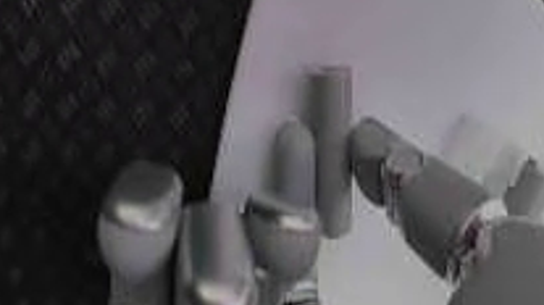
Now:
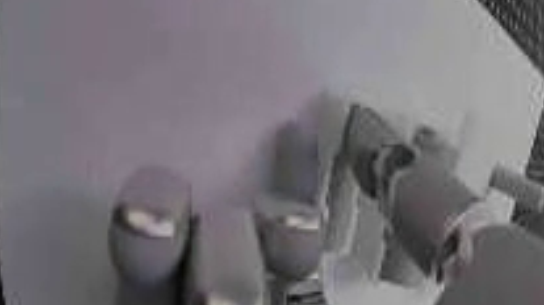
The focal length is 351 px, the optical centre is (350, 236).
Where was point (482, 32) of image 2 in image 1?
out of view
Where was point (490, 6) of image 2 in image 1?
out of view
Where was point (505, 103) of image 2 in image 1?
out of view
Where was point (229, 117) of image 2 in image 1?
[398, 110]
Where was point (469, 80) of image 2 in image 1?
out of view
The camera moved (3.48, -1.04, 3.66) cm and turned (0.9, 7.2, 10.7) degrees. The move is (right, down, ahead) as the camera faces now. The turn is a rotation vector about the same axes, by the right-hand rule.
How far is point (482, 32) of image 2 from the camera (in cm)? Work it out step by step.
Match in image 1: out of view, so can't triangulate
Depth ≈ 19.7 cm
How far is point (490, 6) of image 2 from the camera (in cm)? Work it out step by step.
Match in image 1: out of view, so can't triangulate
Depth ≈ 19.9 cm
